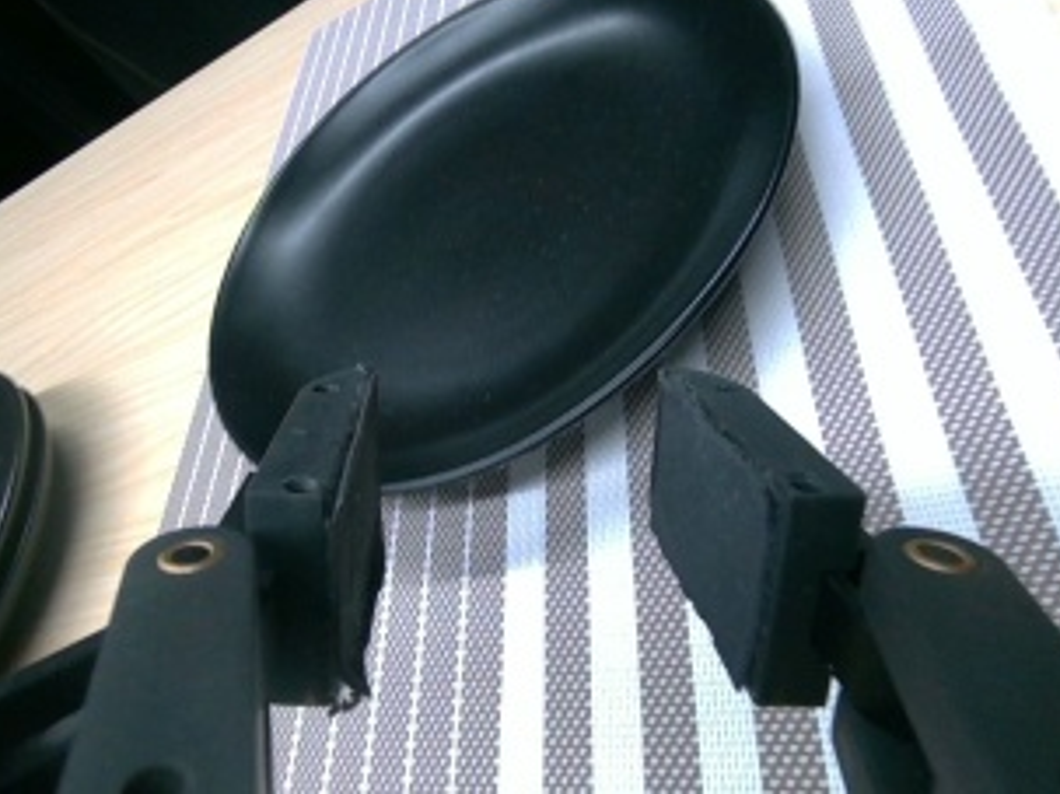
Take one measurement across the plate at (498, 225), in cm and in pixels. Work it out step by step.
Real size ≈ 20.2 cm
Edge pixels: (229, 427), (778, 22)
Size in pixels = √((778 - 229)² + (427 - 22)²) = 682 px
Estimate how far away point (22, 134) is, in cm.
159.2
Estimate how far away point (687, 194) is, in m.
0.22
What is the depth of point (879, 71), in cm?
21.4
